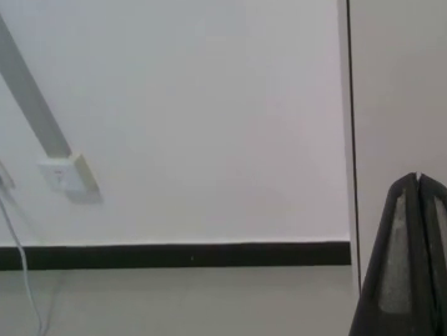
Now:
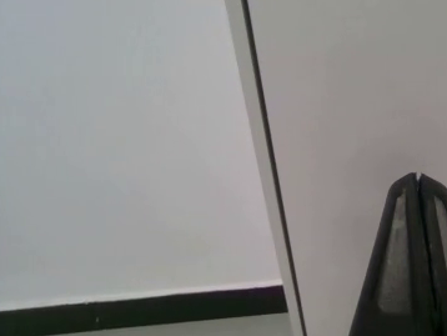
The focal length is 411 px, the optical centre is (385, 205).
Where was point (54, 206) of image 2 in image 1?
[177, 167]
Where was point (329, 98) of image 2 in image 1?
[396, 95]
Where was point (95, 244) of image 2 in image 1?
[201, 198]
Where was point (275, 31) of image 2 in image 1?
[372, 59]
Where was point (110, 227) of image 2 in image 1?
[213, 186]
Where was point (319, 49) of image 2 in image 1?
[394, 68]
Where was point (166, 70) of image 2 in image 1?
[270, 71]
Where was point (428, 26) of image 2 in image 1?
out of view
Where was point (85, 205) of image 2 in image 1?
[199, 167]
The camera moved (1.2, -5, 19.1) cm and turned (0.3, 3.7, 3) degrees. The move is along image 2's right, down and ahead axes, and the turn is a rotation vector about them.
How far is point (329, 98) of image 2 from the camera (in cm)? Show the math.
In image 1: (396, 95)
Lens distortion: small
Corrected for the turn = (396, 95) rotated by (-0.3, -3.7, -3) degrees = (364, 97)
Parallax in x = 364 - 329 = 35 px
Pixels from centre = 364 - 385 = -21 px
Depth = (focal length * move right - pixels from centre * move ahead) / parallax = (411 * 1.2 - (-21) * 19.1) / 35 = (493.2 - (-401.1)) / 35 = 894.3 / 35 = 25.6 cm
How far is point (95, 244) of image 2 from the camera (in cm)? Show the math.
In image 1: (201, 198)
Lens distortion: small
Corrected for the turn = (201, 198) rotated by (-0.3, -3.7, -3) degrees = (168, 211)
Parallax in x = 168 - 95 = 73 px
Pixels from centre = 168 - 385 = -217 px
Depth = (focal length * move right - pixels from centre * move ahead) / parallax = (411 * 1.2 - (-217) * 19.1) / 73 = (493.2 - (-4144.7)) / 73 = 4637.9 / 73 = 63.5 cm
